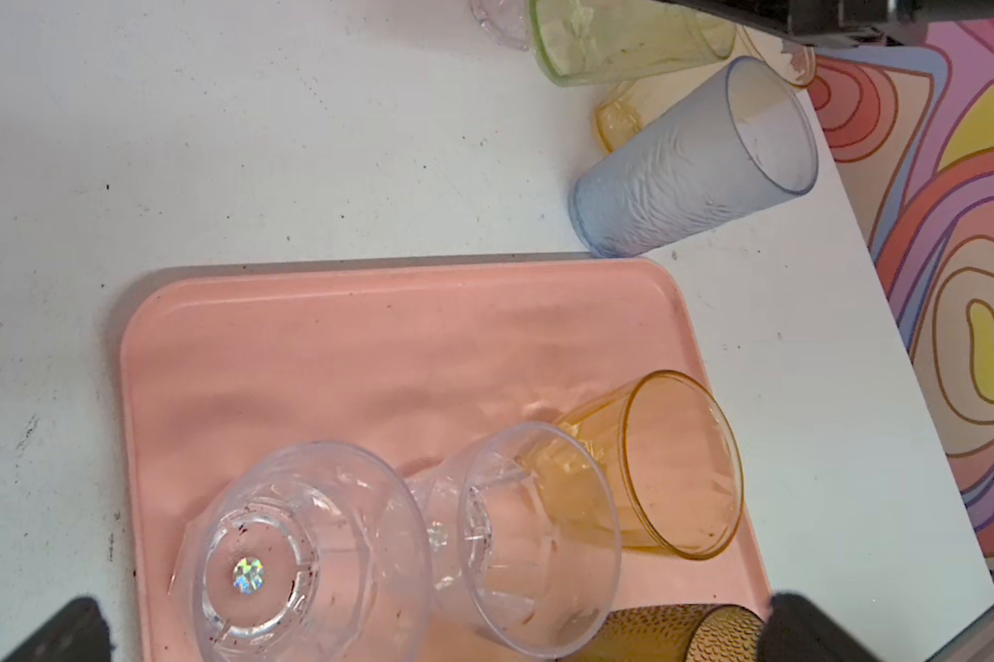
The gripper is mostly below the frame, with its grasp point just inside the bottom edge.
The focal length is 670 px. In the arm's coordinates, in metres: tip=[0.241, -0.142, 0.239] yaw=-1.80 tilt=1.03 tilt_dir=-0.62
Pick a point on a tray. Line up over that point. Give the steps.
Tray: at (399, 361)
Spot straight below the gripper: (136, 613)
Offset right in the picture ~ 0.114 m
Offset up in the picture ~ 0.114 m
Picture right, in the arm's axes = (cos(yaw), sin(yaw)) = (cos(-1.80), sin(-1.80)) = (-0.227, -0.974)
Picture up, in the arm's axes = (-sin(yaw), cos(yaw)) = (0.974, -0.227)
Move = offset right * picture right + offset up * picture up = 0.114 * (-0.227, -0.974) + 0.114 * (0.974, -0.227) = (0.085, -0.137) m
New position = tip + move = (0.241, -0.142) + (0.085, -0.137) = (0.326, -0.279) m
Distance to move = sqrt(0.085**2 + (-0.137)**2) = 0.161 m
Lined up already (within 0.02 m)? 0.161 >= 0.02, so no
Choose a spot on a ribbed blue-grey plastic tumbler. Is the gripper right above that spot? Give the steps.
Ribbed blue-grey plastic tumbler: at (726, 157)
Spot straight below the gripper: (136, 613)
Offset right in the picture ~ 0.244 m
Offset up in the picture ~ 0.211 m
Picture right, in the arm's axes = (cos(yaw), sin(yaw)) = (cos(-1.80), sin(-1.80)) = (-0.227, -0.974)
Picture up, in the arm's axes = (-sin(yaw), cos(yaw)) = (0.974, -0.227)
Move = offset right * picture right + offset up * picture up = 0.244 * (-0.227, -0.974) + 0.211 * (0.974, -0.227) = (0.150, -0.286) m
New position = tip + move = (0.241, -0.142) + (0.150, -0.286) = (0.391, -0.428) m
Distance to move = sqrt(0.150**2 + (-0.286)**2) = 0.323 m
Lined up (within 0.02 m)? 0.323 >= 0.02, so no
